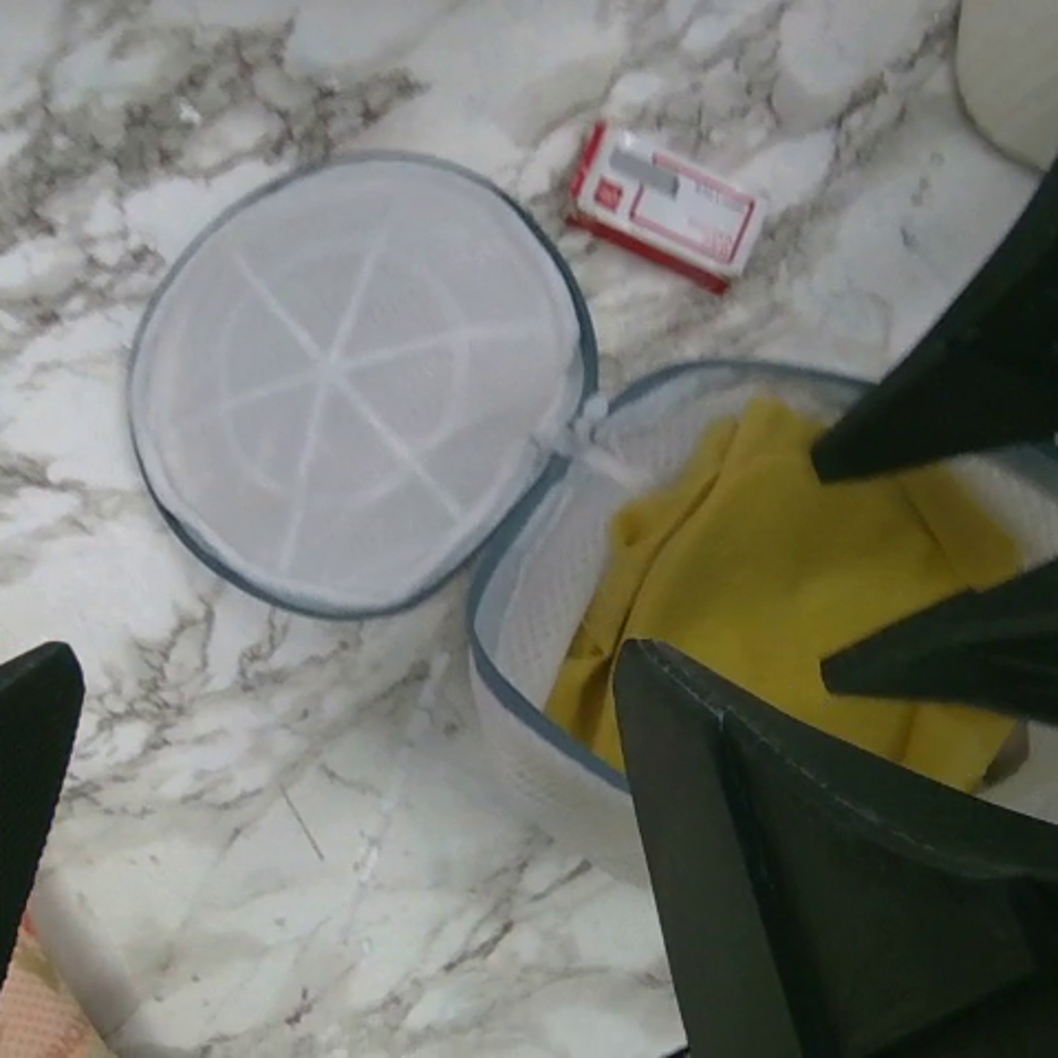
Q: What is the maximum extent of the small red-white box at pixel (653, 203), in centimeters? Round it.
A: Around 7 centimeters.
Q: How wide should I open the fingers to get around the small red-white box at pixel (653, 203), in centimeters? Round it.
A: Around 4 centimeters.
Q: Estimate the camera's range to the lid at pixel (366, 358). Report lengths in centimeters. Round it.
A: Around 32 centimeters.
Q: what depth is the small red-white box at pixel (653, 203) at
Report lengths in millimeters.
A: Around 356 millimeters.
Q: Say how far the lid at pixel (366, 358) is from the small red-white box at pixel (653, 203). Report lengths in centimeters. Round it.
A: Around 13 centimeters.
